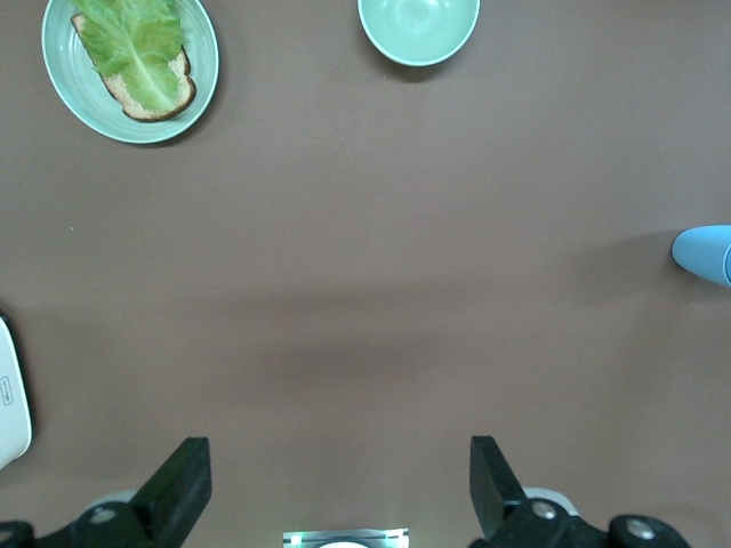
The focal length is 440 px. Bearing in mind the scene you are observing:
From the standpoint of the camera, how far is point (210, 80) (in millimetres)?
525

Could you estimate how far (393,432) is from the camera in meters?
0.65

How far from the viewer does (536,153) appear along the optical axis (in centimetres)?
56.8

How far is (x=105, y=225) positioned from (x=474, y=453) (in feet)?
1.93

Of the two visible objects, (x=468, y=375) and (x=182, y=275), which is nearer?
(x=182, y=275)

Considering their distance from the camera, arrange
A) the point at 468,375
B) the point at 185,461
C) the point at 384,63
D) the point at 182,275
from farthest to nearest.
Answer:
the point at 468,375 > the point at 182,275 > the point at 384,63 > the point at 185,461

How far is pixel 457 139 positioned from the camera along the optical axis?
1.842 ft

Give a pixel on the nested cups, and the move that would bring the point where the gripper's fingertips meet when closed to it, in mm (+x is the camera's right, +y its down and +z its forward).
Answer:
(703, 254), offset (419, -93, 373)

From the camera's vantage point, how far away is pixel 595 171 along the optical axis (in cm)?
57.4

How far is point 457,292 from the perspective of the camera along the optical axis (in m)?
0.60

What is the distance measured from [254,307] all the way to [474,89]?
0.40 metres

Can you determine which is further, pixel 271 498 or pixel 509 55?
pixel 271 498

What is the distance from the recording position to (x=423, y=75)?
544 millimetres

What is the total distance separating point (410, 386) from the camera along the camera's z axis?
0.63m

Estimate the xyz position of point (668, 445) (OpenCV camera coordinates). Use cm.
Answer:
(45.2, 25.2, 66.2)

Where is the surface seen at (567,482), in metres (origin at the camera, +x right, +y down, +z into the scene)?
(0.303, 0.311, 0.671)

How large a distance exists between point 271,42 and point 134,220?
284 millimetres

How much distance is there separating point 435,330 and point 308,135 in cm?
30.9
